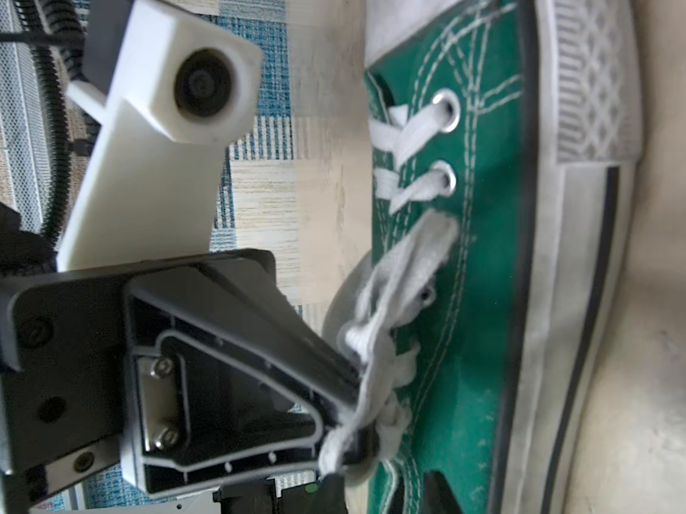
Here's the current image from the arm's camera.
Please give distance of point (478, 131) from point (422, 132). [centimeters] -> About 1.7 centimeters
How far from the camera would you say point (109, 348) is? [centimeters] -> About 12.8 centimeters
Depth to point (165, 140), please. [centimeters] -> About 13.9 centimeters
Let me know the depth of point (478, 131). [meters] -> About 0.095 meters
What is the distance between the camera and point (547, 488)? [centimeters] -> About 11.0 centimeters
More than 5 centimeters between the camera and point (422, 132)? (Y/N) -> Y
